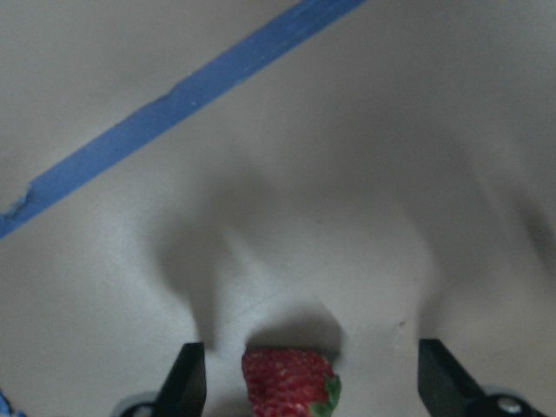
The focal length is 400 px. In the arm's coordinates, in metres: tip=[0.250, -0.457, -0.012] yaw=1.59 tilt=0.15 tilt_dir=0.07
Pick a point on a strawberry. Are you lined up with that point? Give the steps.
Strawberry: pixel (292, 382)
Spot straight below the gripper: (310, 354)
Offset right in the image ≈ -0.008 m
Offset up in the image ≈ 0.007 m (as if seen from straight overhead; perspective puts the point's pixel below the landing spot)
Image right, in the arm's axes = (cos(yaw), sin(yaw)) = (cos(1.59), sin(1.59)) = (-0.019, 1.000)
Image up, in the arm's axes = (-sin(yaw), cos(yaw)) = (-1.000, -0.019)
Move = offset right × image right + offset up × image up = -0.008 × (-0.019, 1.000) + 0.007 × (-1.000, -0.019) = (-0.007, -0.008) m
Target = tip + move = (0.250, -0.457) + (-0.007, -0.008) = (0.243, -0.465) m
Distance to move = √((-0.007)² + (-0.008)²) = 0.011 m
Lined up (within 0.02 m)? 0.011 < 0.02, so yes
